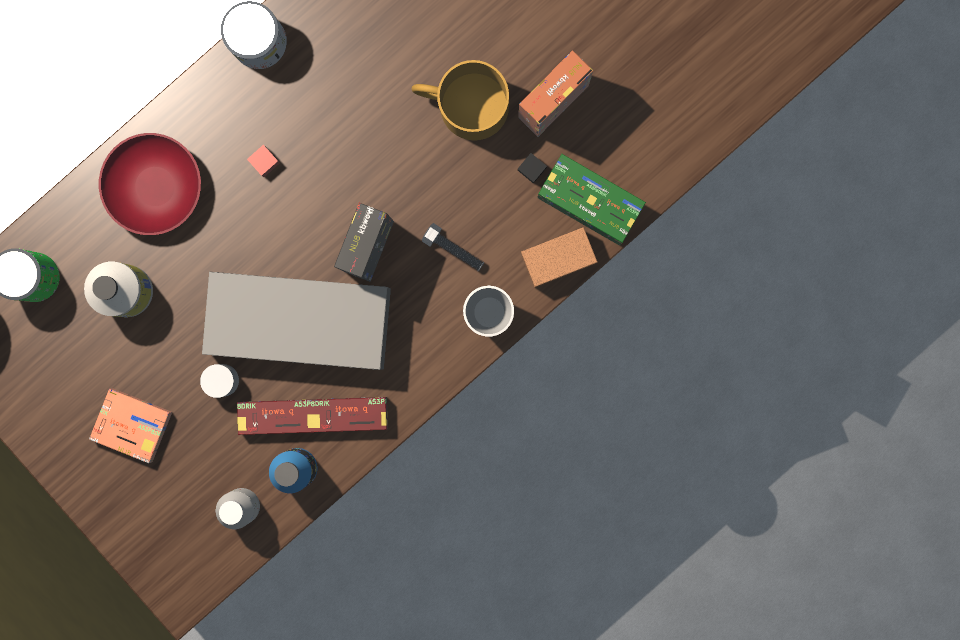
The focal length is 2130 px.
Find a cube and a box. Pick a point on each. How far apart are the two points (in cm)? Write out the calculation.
Cube: pixel (263, 161), depth ~ 279.6 cm
Box: pixel (130, 425), depth ~ 279.3 cm
Difference in the image plane ~ 38.8 cm
Depth difference = 279.6 - 279.3 = 0.3 cm
Distance = sqrt(difference in the image plane**2 + depth difference**2) = sqrt(38.8**2 + 0.3**2) = 38.8 cm
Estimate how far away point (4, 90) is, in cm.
366.9
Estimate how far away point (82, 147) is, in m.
3.666
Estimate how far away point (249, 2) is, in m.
2.719
